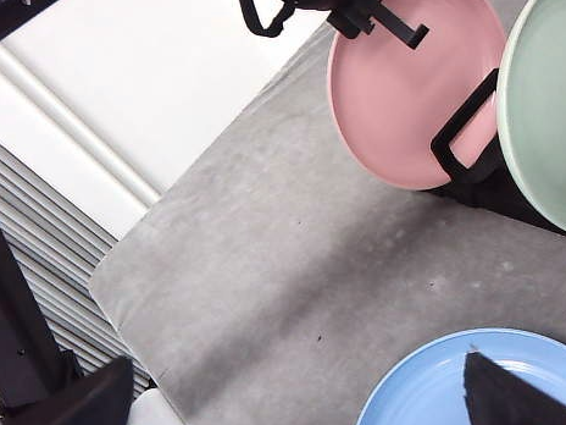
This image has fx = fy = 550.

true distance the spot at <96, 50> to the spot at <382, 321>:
125.2 cm.
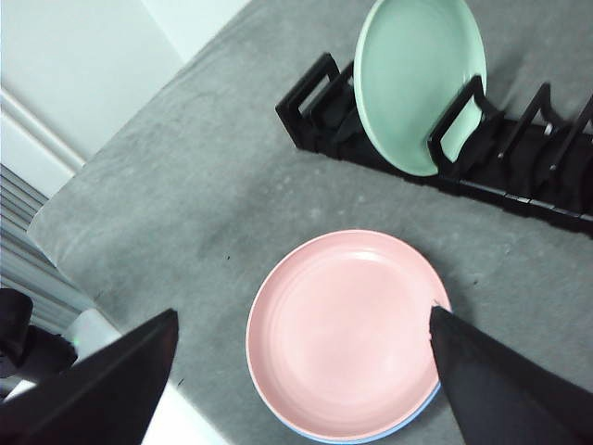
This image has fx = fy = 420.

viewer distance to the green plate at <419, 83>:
46.1 cm.
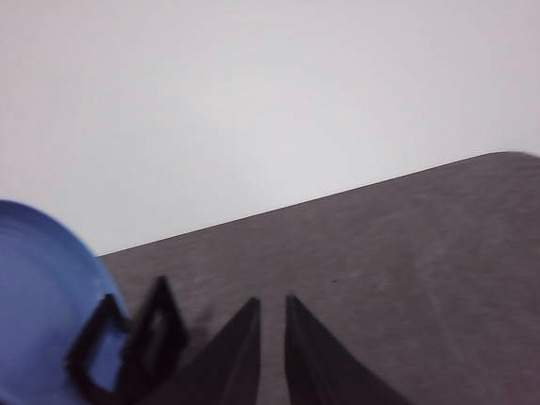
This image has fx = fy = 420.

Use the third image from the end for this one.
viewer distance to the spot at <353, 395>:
47.7 cm.
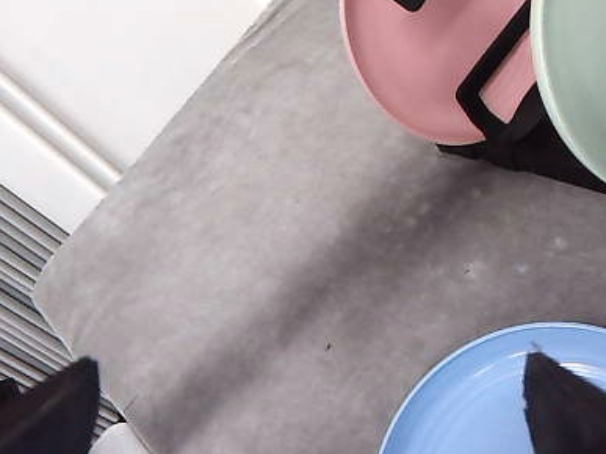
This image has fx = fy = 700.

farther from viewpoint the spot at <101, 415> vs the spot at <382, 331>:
The spot at <101, 415>.
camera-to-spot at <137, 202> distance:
87.4 cm.
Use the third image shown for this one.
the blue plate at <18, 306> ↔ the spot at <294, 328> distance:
34.3 cm.
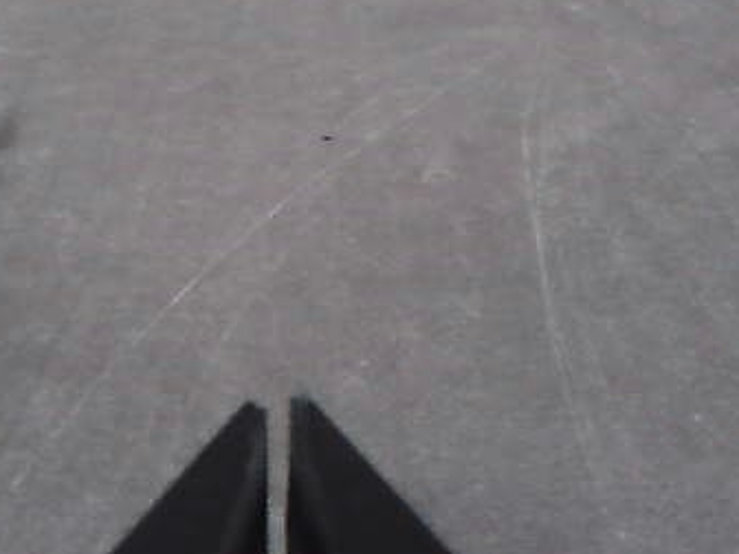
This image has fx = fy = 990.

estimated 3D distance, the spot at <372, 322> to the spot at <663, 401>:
9.6 cm.
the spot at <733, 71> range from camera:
56.1 cm.
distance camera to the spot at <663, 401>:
33.1 cm.
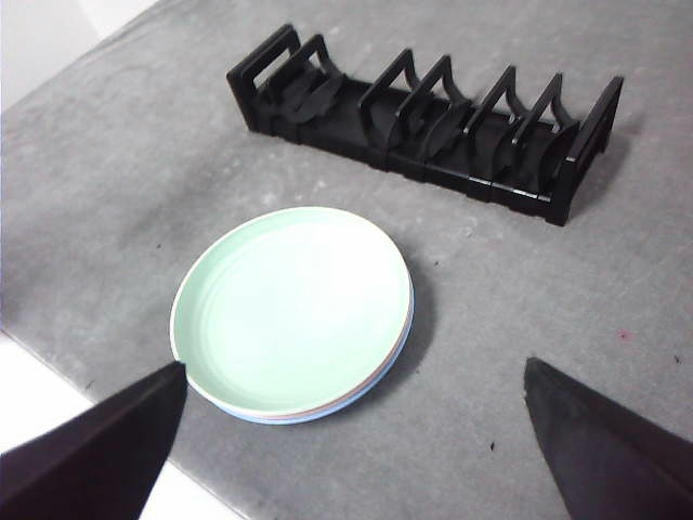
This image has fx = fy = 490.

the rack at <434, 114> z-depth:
54.0 cm.
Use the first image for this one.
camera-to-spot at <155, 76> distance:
158.8 cm.
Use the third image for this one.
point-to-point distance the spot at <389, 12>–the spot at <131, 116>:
42.9 cm.
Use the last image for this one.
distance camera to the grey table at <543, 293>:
40.8 cm.
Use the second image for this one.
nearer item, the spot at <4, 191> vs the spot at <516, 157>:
The spot at <516, 157>.
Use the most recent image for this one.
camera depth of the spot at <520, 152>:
43.0 cm.
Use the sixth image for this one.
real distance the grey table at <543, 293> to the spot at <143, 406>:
36.6 cm.
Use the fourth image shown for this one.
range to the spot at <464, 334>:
48.9 cm.
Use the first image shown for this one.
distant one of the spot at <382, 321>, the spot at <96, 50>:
The spot at <96, 50>.
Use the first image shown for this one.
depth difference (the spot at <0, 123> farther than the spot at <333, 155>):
68.5 cm.
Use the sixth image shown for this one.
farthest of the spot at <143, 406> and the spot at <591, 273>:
The spot at <591, 273>.
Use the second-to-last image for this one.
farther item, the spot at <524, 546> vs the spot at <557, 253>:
The spot at <557, 253>.
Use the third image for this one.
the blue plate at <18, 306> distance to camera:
36.0 cm.
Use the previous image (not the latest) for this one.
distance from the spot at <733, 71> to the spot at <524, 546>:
37.4 cm.
